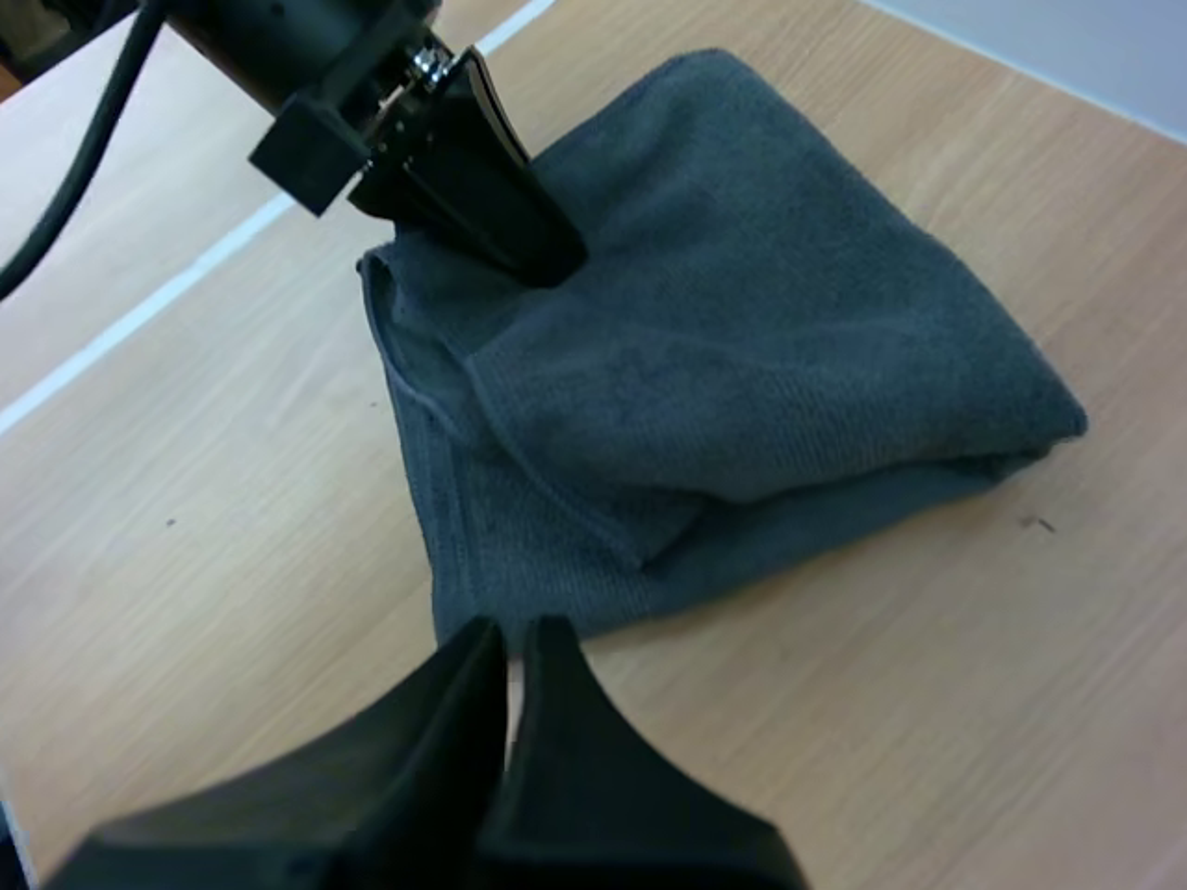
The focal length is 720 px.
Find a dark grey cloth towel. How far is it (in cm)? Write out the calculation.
Position in the image: (772, 371)
Edges: (403, 443), (927, 236)
Size in the image = √((927 - 403)² + (443 - 236)²) = 563 px
True size ≈ 17.3 cm
Distance from the camera = focal length · true size / size in the image = 720 · 17.3 / 563 = 22.1 cm
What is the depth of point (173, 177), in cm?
36.1
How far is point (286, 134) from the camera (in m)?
0.166
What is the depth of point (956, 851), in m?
0.184
